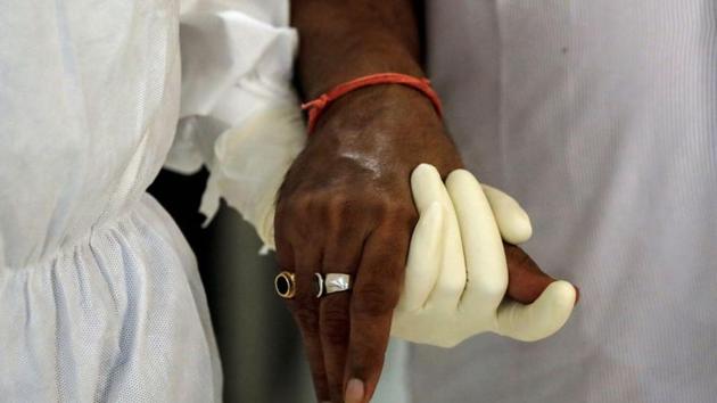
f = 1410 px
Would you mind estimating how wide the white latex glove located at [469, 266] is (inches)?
Approximately 3.7 inches.
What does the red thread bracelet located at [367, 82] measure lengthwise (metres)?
It measures roughly 0.076 metres.
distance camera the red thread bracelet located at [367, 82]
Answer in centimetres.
About 82.1 centimetres from the camera.
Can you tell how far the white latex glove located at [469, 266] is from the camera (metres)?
I'd estimate 0.727 metres.
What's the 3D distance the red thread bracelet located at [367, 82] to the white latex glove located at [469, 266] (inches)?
~5.9 inches
